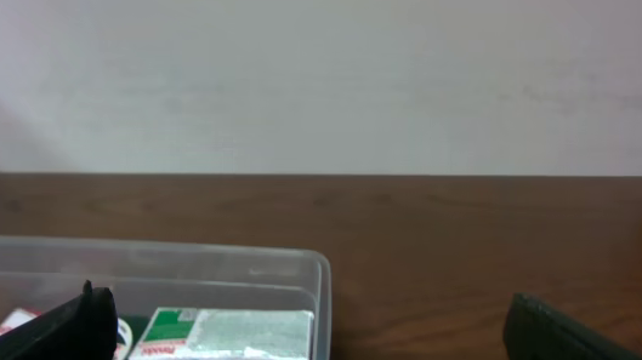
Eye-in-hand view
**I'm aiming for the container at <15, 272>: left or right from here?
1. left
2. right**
1.

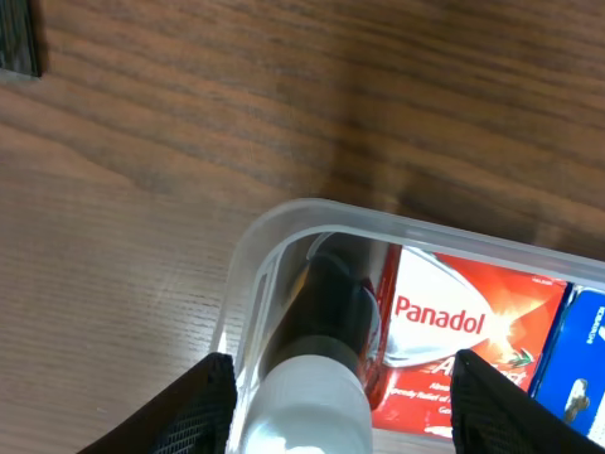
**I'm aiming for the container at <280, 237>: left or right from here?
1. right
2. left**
2.

